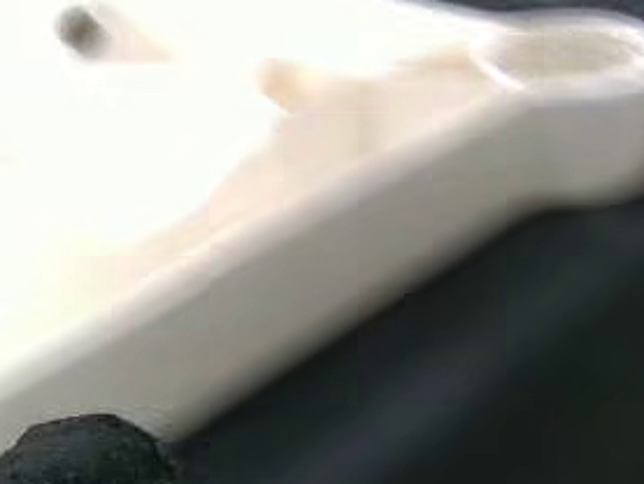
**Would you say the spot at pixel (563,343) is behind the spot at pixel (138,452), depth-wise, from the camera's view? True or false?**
true

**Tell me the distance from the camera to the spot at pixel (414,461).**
8.4 in

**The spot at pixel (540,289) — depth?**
9.9 in

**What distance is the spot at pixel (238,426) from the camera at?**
8.2 in

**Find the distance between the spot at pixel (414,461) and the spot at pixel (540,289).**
2.6 in

